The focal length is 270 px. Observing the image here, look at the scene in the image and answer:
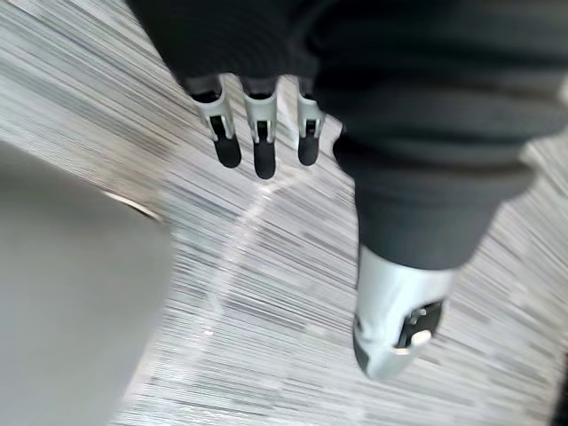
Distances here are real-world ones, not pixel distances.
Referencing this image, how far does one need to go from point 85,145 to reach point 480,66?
565 mm

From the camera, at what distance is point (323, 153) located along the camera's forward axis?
2.176ft

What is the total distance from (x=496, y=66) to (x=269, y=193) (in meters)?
0.566

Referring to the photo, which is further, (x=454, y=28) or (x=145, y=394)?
(x=145, y=394)

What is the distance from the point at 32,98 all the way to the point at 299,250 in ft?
1.792

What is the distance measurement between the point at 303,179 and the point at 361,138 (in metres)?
0.586

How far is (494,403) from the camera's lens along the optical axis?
1.039m

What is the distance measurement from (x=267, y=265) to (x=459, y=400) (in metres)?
0.885

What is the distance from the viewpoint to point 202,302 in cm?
55.1

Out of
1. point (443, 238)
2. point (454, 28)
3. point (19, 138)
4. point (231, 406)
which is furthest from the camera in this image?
point (231, 406)

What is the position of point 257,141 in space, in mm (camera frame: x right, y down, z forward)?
(-22, -50, 178)

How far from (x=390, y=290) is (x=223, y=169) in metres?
0.526

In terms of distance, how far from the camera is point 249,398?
0.603m

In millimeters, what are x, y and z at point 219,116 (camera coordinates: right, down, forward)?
(-39, -55, 147)

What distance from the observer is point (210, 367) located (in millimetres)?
563

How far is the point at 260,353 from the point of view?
24.07 inches

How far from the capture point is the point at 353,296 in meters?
0.720

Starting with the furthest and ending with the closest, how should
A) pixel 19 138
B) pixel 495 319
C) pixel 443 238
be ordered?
pixel 495 319 > pixel 19 138 > pixel 443 238

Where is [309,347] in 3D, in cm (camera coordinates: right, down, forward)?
(4.2, 31.8, 66.7)

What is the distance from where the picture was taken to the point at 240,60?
7.5 centimetres

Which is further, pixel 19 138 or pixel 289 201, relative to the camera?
pixel 289 201

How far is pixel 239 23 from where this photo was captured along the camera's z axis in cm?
6.1
